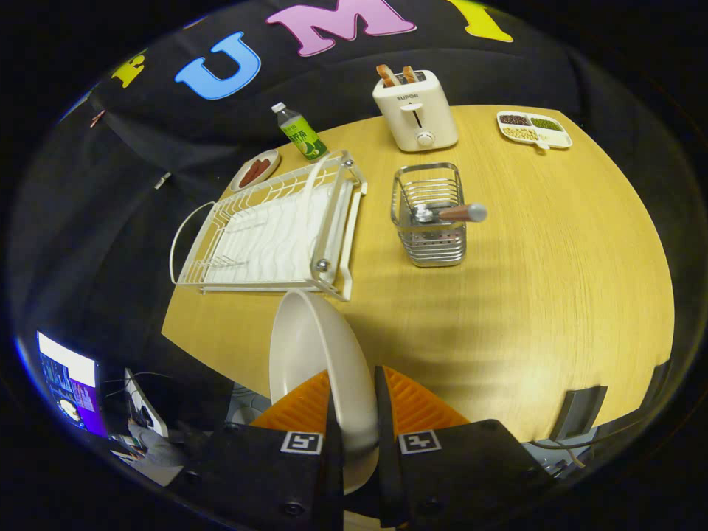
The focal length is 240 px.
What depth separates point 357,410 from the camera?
86mm

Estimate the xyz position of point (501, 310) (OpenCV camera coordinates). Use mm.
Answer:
(172, 59, 239)

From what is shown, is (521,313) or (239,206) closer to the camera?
(521,313)

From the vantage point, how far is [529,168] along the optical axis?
0.978 ft

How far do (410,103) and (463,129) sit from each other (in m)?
0.181

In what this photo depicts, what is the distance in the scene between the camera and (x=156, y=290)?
82.1 cm

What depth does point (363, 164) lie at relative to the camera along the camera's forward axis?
0.472m

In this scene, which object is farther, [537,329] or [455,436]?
[537,329]

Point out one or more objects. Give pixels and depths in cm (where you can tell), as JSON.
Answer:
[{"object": "tabletop", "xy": [547, 280], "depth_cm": 22.5}, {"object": "plate", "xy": [316, 354]}, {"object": "basket", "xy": [427, 215], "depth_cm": 31.6}, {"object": "dish rack", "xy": [274, 228], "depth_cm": 47.5}]

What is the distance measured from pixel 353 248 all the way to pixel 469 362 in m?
0.250

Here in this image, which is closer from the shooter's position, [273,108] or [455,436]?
[455,436]

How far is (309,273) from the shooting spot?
27.9 cm

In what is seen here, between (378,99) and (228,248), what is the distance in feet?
1.579

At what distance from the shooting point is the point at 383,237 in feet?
1.183

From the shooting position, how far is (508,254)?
26.4 cm

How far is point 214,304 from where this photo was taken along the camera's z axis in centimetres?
48.4

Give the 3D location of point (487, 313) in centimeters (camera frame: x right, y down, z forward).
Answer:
(15.6, 6.2, 24.6)

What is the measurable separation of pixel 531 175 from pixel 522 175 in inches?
0.65
